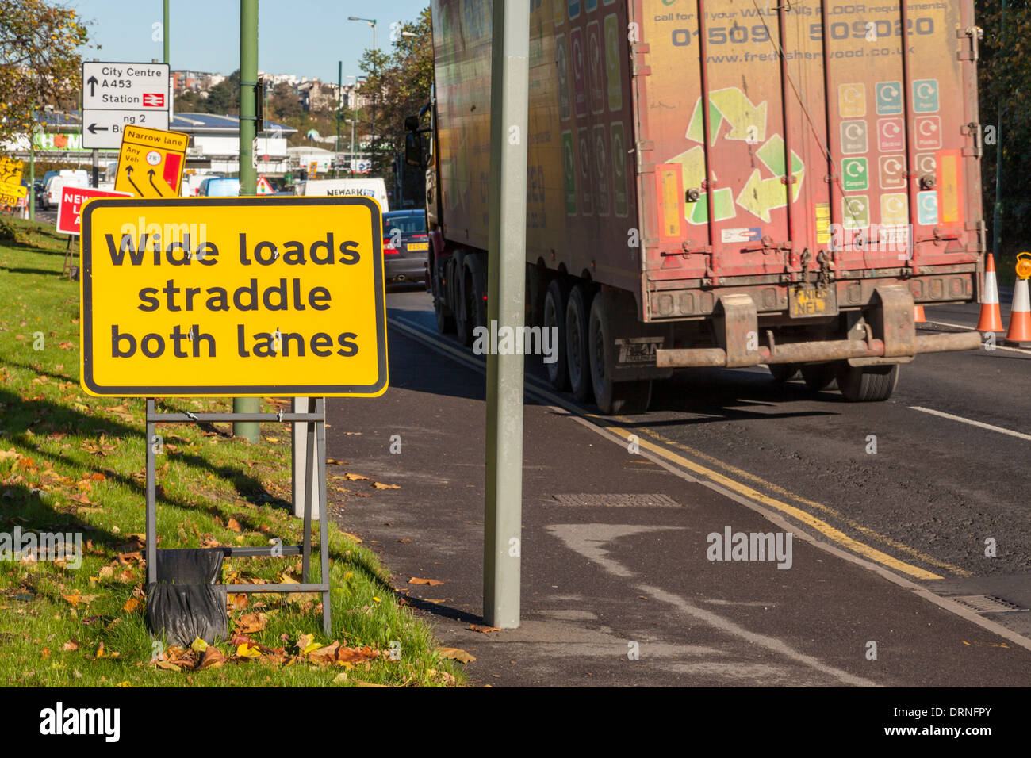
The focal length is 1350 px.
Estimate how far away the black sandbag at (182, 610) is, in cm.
584.8
